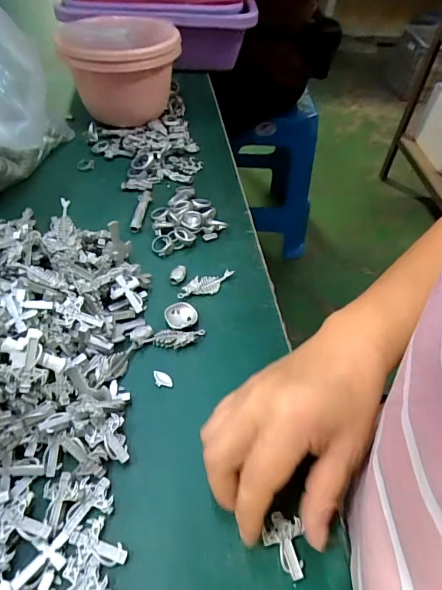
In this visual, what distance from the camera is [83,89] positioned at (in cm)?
51.5

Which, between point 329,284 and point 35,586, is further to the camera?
point 329,284

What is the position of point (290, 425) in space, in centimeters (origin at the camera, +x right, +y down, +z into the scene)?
(3.7, 6.9, 21.2)

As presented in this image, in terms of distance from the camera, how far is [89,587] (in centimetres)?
21.5

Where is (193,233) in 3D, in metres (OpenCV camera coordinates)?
(-0.028, -0.062, 0.410)

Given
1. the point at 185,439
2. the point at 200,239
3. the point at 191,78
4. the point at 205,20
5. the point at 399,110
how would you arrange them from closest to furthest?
the point at 185,439 < the point at 200,239 < the point at 205,20 < the point at 191,78 < the point at 399,110

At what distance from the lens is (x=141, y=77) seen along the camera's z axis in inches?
18.93

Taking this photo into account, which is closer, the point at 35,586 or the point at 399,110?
the point at 35,586

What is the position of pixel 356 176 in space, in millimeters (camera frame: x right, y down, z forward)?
(537, -468, 1628)

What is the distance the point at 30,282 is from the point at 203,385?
0.504 feet

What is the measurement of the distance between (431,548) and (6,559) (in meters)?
0.22

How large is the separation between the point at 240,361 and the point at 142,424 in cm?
9.2

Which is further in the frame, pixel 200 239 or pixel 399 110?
pixel 399 110

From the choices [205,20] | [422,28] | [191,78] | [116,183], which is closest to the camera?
[116,183]

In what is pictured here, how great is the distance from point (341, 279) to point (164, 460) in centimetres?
114.7

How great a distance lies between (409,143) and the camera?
1.57 m

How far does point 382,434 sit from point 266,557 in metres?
0.10

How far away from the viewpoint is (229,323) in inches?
13.85

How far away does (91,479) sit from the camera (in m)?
0.25

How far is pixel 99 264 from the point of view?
0.35m

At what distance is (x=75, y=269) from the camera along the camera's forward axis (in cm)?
33.5

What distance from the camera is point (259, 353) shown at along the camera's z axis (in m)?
0.33

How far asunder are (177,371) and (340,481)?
142mm
